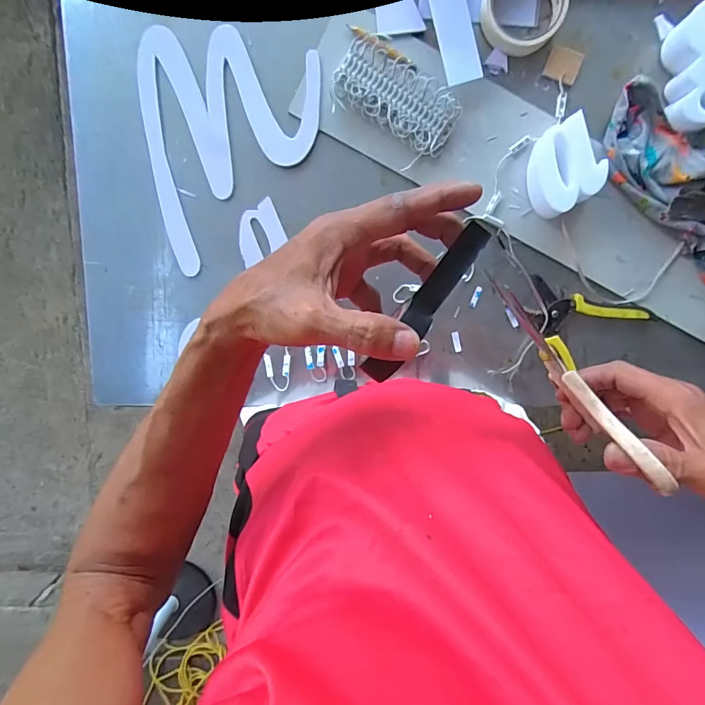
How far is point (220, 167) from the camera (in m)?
0.505
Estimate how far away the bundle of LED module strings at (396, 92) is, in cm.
48.8
